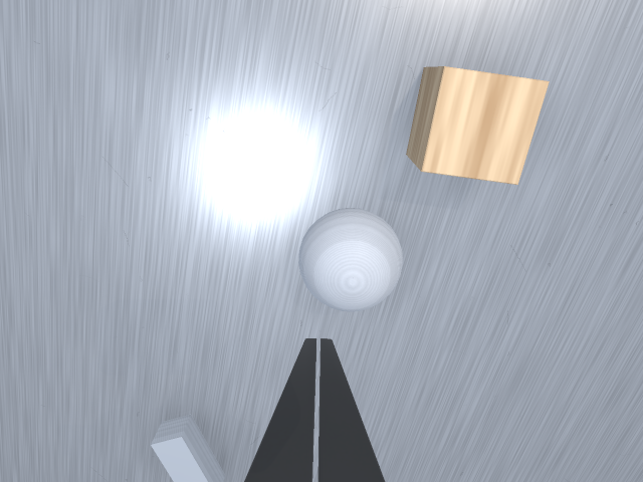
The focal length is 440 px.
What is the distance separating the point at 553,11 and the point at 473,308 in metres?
0.172

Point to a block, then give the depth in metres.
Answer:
(186, 452), 0.304 metres

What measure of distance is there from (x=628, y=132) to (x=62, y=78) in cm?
31.0

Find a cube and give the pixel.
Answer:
(474,124)

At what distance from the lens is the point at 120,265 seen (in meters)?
0.277

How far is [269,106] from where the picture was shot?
0.240 m

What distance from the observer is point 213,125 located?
0.802ft

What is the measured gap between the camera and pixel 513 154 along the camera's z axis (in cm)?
20.1

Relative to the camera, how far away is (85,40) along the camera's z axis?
23.0cm

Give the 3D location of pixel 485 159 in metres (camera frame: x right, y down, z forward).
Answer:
(0.076, -0.038, 0.202)

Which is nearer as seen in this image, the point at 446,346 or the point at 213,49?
the point at 213,49

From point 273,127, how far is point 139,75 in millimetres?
76

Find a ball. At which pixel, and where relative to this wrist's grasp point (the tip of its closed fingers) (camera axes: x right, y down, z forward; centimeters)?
(351, 259), offset (1.5, -2.2, 8.8)

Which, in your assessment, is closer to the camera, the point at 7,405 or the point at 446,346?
the point at 446,346

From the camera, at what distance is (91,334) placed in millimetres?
296

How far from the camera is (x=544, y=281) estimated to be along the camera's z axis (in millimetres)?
275

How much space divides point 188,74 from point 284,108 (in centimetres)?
5.4

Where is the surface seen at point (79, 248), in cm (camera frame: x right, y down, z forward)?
(-15.1, 0.5, 27.3)

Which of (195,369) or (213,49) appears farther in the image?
(195,369)

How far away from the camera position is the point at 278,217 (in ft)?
0.863
